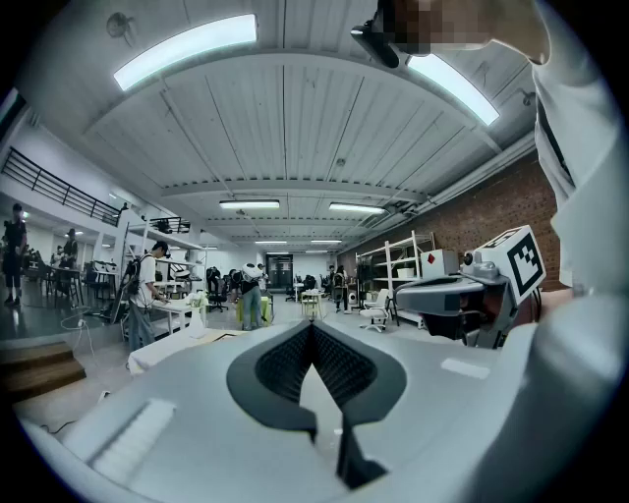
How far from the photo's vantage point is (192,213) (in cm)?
339.3

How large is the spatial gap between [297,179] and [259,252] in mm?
3311

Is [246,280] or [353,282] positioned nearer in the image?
[246,280]

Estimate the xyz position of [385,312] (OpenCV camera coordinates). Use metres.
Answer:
(1.531, 1.314, 2.590)

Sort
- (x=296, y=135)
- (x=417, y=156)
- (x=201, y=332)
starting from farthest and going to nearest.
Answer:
(x=417, y=156)
(x=296, y=135)
(x=201, y=332)

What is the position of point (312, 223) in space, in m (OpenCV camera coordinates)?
(0.107, -0.725, 4.513)

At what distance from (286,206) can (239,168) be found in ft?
5.418

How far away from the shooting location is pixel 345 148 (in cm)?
189.0

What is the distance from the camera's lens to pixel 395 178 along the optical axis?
8.214ft

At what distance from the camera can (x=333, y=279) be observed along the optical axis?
4.717m

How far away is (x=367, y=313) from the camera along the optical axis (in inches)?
109.83

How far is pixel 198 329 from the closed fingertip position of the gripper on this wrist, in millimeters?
1116

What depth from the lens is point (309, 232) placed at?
5.029 metres

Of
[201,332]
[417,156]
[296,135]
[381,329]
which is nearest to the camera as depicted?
[201,332]

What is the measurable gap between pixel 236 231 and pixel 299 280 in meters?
2.774

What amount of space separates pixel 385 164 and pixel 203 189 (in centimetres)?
332.3

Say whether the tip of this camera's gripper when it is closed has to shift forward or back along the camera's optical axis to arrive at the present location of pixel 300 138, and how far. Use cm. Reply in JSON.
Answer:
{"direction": "forward", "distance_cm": 159.0}

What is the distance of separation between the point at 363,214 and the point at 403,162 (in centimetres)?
213.6

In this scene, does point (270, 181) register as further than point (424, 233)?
No

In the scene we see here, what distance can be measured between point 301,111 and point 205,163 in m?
1.696

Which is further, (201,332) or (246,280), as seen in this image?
(246,280)

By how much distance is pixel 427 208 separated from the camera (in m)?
2.791

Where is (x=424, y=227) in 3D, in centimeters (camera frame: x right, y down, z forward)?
(282.1, -47.6, 305.3)

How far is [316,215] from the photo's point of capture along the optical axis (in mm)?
4287

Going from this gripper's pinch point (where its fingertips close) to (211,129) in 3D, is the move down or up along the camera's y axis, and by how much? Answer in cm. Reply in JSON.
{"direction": "up", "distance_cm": 152.5}

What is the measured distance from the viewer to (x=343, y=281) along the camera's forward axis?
15.313ft

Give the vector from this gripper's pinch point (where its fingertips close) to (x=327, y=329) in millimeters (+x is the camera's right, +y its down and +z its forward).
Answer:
(5, 3, -18)
